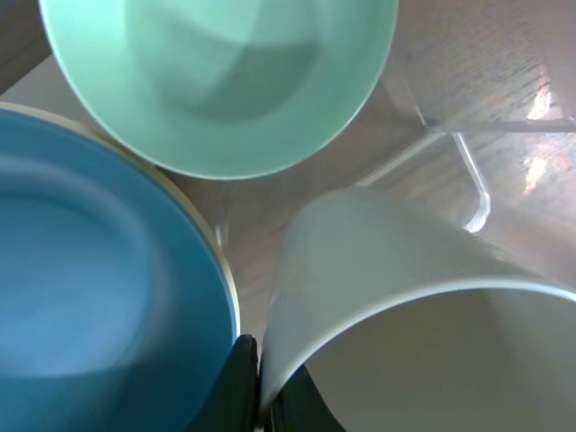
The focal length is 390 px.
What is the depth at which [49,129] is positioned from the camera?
0.13 metres

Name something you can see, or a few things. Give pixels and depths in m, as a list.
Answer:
- mint bowl (220, 72): 0.185 m
- blue bowl (28, 264): 0.190 m

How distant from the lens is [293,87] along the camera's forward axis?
7.22 inches

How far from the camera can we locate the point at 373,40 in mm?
149

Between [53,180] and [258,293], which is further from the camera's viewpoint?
[258,293]

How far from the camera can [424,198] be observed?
9.60 inches

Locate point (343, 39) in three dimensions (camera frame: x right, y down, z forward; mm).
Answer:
(23, -75, 166)

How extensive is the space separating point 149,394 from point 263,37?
0.20 metres

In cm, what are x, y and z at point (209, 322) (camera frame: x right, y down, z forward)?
(-3.9, 5.2, 18.9)

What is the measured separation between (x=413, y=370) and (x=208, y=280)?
93 mm

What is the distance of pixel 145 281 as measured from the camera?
0.20 m

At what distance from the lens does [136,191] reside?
158mm

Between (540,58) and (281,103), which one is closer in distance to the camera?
(281,103)

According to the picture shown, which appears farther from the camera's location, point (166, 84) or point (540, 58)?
point (540, 58)

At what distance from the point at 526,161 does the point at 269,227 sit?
0.539ft

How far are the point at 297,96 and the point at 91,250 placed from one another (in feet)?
0.42

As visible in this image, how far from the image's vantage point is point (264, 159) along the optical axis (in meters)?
0.16

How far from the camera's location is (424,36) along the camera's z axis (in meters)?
0.21
